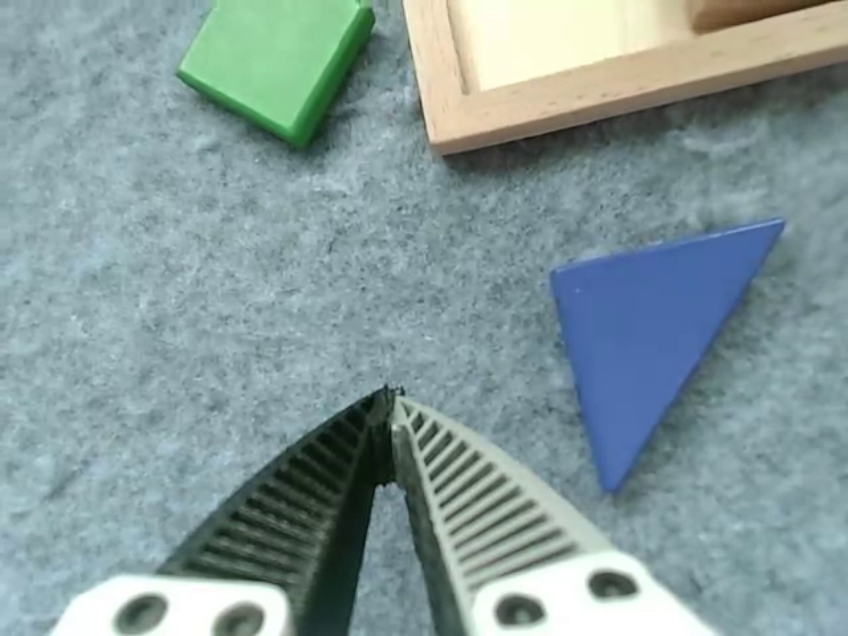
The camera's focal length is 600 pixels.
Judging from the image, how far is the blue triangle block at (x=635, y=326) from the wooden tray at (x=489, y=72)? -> 0.065 m
